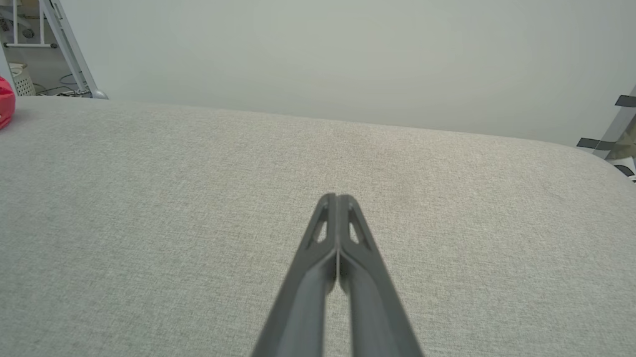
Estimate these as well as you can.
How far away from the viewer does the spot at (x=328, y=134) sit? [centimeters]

41.7 cm

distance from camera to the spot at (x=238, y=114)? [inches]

18.3 in

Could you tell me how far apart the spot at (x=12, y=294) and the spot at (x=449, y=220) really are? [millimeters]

364 mm

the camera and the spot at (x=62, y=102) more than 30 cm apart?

Yes

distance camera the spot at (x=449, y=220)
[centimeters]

28.8 cm

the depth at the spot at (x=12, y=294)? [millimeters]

226 mm

